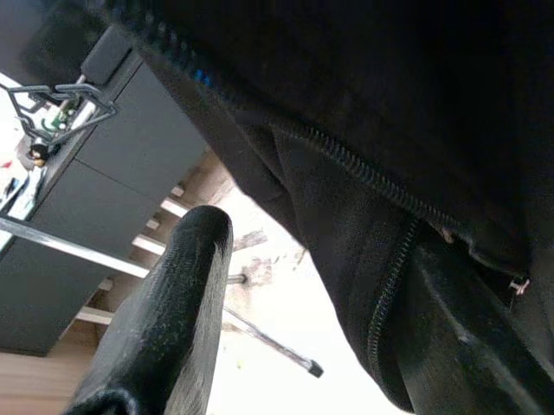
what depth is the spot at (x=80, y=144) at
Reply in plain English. The camera is 91.0 centimetres from the spot at (x=80, y=144).
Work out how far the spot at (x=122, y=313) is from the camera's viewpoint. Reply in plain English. 6.2 centimetres or so.
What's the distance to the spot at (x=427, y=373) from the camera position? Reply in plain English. Somewhere near 7.1 centimetres.
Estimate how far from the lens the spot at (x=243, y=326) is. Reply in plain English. I'd estimate 83.5 centimetres.
